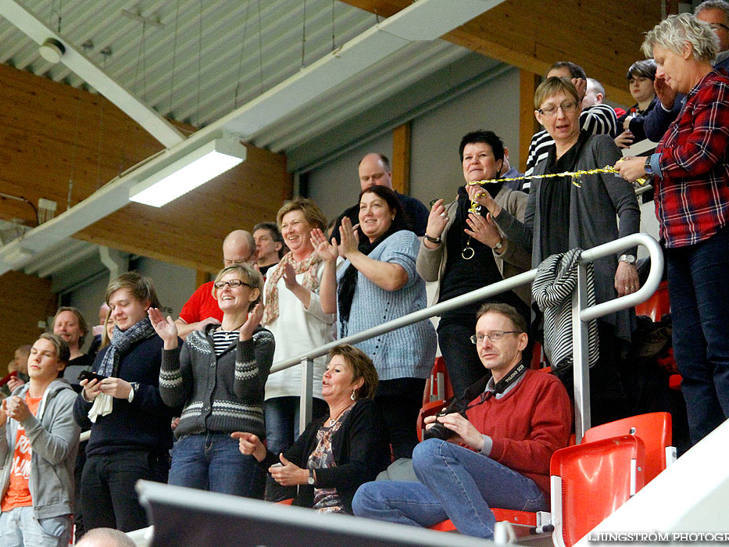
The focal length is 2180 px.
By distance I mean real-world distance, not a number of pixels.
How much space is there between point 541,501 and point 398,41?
6620mm

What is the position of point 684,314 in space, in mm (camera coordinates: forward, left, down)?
(5992, -881, 113)

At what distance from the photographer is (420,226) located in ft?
30.2

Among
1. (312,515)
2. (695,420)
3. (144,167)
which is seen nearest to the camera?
(312,515)

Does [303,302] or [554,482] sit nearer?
[554,482]

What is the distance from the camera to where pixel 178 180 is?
1559cm

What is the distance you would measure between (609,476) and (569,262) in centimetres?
96

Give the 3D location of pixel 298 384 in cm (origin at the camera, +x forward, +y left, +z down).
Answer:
(852, 26, 43)

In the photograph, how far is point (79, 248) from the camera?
85.4 ft

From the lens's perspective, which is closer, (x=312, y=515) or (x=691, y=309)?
(x=312, y=515)

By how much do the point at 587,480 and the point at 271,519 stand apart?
356 cm

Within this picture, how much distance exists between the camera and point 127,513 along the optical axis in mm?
7926

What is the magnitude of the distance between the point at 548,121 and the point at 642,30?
292 inches

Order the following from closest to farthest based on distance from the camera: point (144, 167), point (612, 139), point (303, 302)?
point (612, 139), point (303, 302), point (144, 167)

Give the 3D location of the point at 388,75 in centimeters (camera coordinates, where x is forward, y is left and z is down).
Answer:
(1855, -21, -169)

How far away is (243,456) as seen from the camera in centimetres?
760

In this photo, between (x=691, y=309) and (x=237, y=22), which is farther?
(x=237, y=22)

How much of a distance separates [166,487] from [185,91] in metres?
17.4

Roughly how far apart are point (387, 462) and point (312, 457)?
0.32 metres

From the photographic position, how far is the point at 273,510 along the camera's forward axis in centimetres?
225

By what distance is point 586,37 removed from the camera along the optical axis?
46.3 feet

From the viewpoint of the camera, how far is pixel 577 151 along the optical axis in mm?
7343

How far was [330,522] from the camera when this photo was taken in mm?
2252
